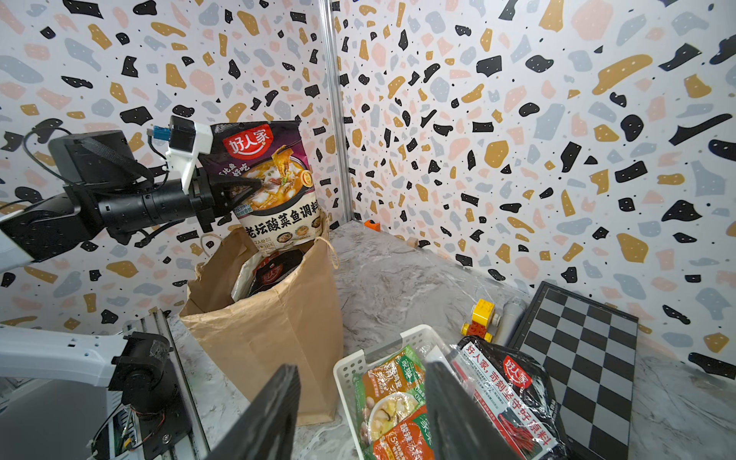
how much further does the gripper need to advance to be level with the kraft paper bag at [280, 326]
About 201 millimeters.

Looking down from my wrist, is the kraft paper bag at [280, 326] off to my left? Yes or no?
Yes.

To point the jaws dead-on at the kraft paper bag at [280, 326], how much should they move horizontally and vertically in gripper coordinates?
117 millimeters to the left, 187 millimeters down.

